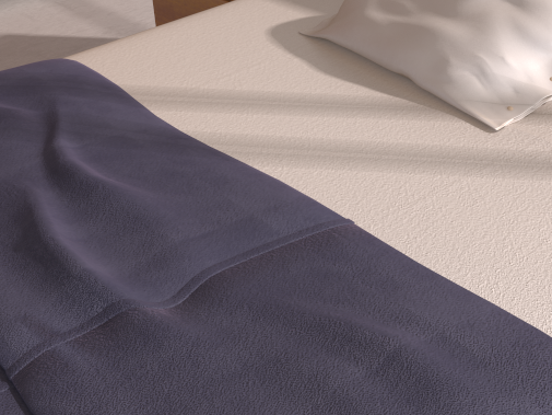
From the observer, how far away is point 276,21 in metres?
2.93

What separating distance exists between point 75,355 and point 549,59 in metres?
1.37

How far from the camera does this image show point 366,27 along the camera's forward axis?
2595 mm

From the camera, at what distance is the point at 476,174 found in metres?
2.07

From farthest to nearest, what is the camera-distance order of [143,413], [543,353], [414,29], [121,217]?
[414,29] > [121,217] > [543,353] > [143,413]

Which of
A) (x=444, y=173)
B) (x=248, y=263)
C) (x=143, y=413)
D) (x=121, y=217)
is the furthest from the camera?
(x=444, y=173)

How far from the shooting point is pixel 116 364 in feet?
5.15

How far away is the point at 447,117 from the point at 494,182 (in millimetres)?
310

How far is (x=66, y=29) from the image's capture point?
464 cm

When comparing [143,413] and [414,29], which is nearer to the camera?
[143,413]

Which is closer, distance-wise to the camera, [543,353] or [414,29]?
[543,353]

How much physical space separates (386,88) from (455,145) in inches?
13.5

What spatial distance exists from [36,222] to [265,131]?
0.65 m

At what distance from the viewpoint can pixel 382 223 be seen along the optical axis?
1.93m

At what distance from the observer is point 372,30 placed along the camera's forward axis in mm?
2578

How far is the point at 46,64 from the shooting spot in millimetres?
2710

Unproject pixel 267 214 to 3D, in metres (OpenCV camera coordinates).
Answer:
(-0.02, 0.01, 1.95)

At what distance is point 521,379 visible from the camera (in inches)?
60.0

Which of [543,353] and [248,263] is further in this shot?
[248,263]

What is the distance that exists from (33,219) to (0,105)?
66 centimetres

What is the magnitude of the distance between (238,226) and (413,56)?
79 centimetres

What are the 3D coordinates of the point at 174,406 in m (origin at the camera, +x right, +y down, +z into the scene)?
(-0.15, 0.30, 1.48)

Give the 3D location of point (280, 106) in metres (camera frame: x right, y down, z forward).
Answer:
(0.01, -0.25, 2.41)
